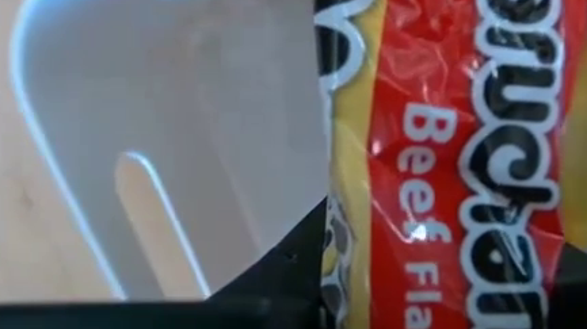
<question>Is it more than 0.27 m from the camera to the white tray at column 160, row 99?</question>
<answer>Nope</answer>
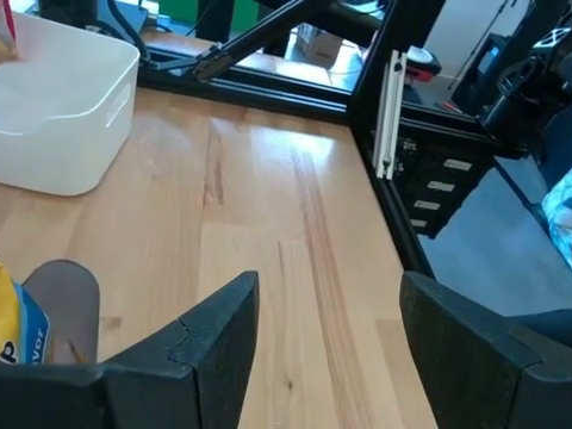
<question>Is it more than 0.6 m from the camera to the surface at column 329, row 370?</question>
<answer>Nope</answer>
